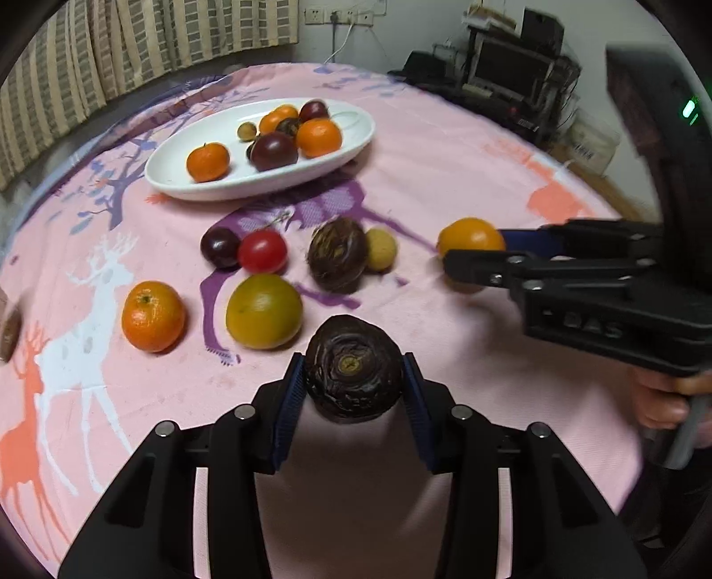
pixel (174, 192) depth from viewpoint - 17.3 centimetres.
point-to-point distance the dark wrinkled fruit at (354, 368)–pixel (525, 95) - 149.1 centimetres.
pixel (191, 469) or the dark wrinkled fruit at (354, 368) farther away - The dark wrinkled fruit at (354, 368).
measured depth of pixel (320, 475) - 10.1 centimetres.
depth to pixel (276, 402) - 8.3 centimetres.
